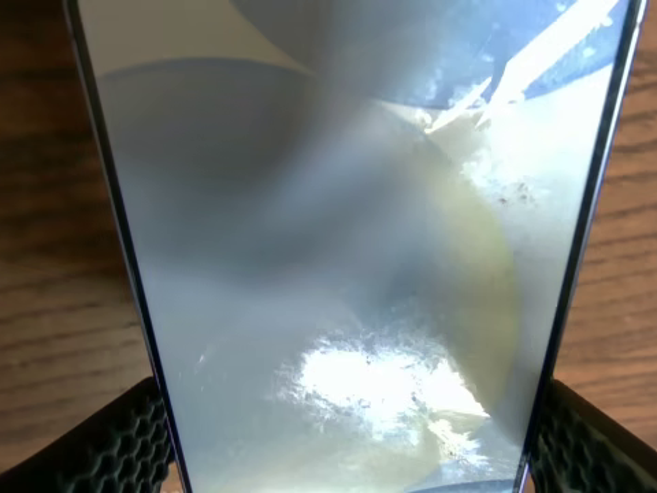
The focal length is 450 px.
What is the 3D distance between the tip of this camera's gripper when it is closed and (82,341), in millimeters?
60

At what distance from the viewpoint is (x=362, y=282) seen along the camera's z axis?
7.5cm

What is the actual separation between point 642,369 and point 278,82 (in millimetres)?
170

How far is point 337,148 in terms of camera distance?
0.066 m

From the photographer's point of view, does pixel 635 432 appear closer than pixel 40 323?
No

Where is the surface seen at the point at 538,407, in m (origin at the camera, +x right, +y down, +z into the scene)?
(0.039, 0.030, 0.081)

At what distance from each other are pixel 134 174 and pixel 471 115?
0.051 m

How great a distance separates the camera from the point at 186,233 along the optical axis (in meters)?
0.072

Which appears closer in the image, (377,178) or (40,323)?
(377,178)

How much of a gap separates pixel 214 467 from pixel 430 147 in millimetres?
78

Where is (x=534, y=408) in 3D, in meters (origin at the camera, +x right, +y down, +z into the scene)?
(0.039, 0.030, 0.082)

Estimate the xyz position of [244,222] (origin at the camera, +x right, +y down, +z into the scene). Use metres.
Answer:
(-0.013, -0.004, 0.071)

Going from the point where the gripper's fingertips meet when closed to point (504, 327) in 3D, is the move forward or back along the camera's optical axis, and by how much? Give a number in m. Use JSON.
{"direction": "back", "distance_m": 0.017}

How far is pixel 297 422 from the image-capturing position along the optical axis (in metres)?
0.089

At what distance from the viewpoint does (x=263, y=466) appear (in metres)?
0.094

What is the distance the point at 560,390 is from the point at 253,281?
0.059 metres

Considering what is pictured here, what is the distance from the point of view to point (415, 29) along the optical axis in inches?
2.36

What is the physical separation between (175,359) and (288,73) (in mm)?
54

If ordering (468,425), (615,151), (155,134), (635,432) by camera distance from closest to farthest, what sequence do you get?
(155,134)
(468,425)
(615,151)
(635,432)

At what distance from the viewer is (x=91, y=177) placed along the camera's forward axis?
85 millimetres

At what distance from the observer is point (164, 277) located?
0.075 metres

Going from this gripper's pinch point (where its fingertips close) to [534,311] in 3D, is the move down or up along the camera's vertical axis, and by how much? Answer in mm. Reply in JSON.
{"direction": "up", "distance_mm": 23}

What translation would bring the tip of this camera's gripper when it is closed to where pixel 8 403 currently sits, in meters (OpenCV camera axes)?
(-0.079, 0.004, 0.014)

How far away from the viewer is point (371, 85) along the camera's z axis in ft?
0.207

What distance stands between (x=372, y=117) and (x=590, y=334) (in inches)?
4.76

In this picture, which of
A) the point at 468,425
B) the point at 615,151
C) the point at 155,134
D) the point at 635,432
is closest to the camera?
the point at 155,134

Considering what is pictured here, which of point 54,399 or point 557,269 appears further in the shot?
point 54,399
